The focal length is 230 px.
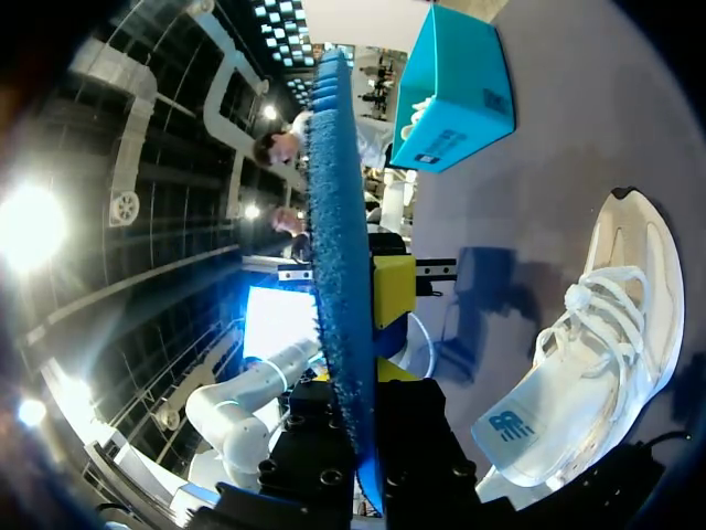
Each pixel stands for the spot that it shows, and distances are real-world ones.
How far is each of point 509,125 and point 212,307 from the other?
654.8cm

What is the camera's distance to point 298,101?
6.00m

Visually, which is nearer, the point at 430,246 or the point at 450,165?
the point at 450,165

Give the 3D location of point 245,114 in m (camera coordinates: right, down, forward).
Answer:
(-3.356, -4.287, 4.594)

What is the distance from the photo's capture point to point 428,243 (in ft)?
2.21

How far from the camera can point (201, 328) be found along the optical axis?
4.70 m

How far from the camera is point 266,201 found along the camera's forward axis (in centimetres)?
646.8

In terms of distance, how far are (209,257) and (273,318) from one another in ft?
14.40

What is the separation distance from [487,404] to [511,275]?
0.20 m

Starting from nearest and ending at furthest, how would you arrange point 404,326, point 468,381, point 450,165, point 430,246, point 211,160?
1. point 404,326
2. point 468,381
3. point 450,165
4. point 430,246
5. point 211,160

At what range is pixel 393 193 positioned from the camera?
1.58m

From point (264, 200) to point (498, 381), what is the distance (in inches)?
289.71

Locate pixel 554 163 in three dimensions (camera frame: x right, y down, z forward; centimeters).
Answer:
(23.0, -13.3, 19.5)

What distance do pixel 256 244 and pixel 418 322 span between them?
273.80 inches

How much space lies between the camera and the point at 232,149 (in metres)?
4.60

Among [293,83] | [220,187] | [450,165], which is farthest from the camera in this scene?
[293,83]

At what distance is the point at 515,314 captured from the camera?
27.1 cm

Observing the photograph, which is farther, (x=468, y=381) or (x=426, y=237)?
(x=426, y=237)

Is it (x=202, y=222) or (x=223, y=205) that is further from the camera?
(x=223, y=205)

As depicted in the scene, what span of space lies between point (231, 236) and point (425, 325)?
6.25m

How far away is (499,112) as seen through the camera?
0.827ft

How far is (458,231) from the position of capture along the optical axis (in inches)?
18.98

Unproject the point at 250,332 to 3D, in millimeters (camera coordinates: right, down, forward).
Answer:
(-1003, 523, 1753)
